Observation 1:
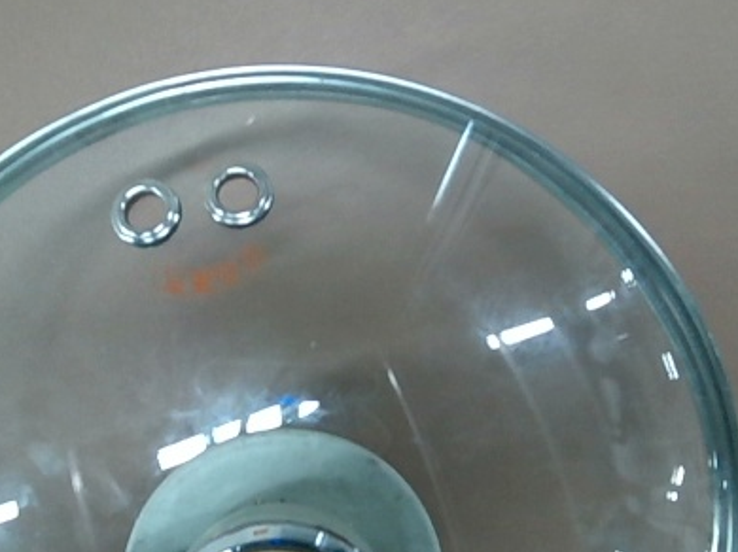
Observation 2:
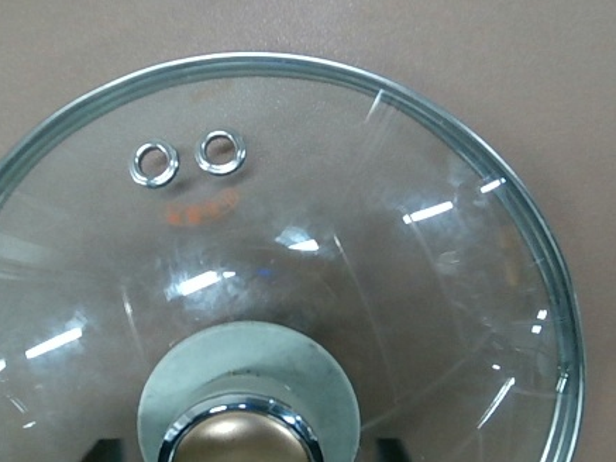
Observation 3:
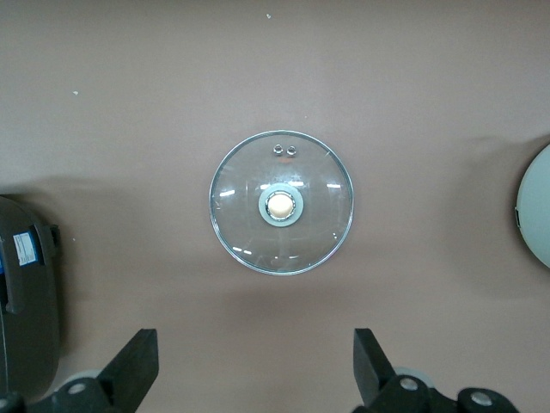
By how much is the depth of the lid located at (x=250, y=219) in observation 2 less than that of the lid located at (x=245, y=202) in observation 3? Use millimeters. 369 mm
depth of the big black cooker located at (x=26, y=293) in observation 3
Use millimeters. 461 mm
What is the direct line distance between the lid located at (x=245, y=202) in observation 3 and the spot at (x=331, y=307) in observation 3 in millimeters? 231 mm
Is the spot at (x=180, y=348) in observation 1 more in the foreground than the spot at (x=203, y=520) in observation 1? no
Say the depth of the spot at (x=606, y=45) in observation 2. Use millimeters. 194 mm
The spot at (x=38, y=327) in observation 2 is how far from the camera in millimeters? 187 mm
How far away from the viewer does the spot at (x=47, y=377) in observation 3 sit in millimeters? 516 mm
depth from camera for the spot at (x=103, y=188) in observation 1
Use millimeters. 189 mm
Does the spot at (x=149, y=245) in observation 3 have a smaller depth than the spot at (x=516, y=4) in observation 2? no
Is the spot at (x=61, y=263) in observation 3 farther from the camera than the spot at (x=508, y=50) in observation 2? yes
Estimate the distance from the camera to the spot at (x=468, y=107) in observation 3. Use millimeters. 535 mm
